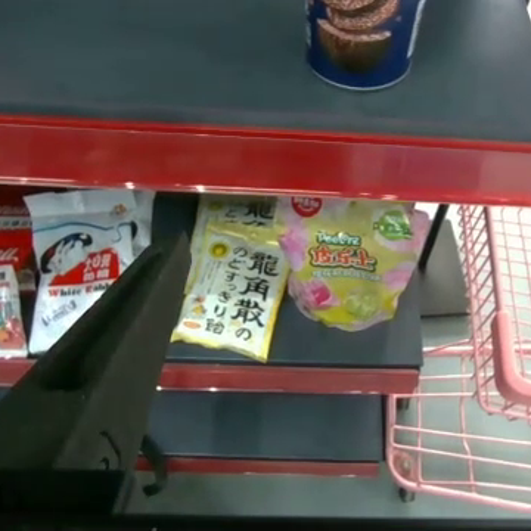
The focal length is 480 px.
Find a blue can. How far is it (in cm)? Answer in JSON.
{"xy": [362, 30], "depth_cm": 25.6}
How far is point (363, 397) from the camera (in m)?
1.007
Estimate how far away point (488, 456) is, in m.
1.040
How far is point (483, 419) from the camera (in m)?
1.085
